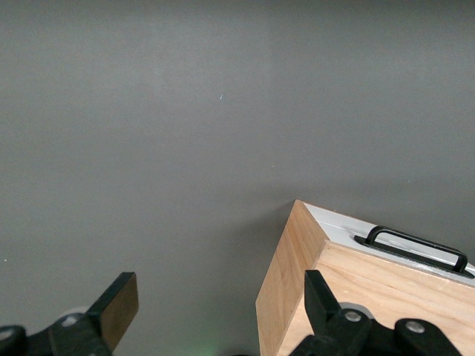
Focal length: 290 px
With the gripper as reference, the handle located at (376, 230) sits to the right.
In the gripper's forward direction, the gap from the tips to the handle located at (376, 230) measures 276 mm.
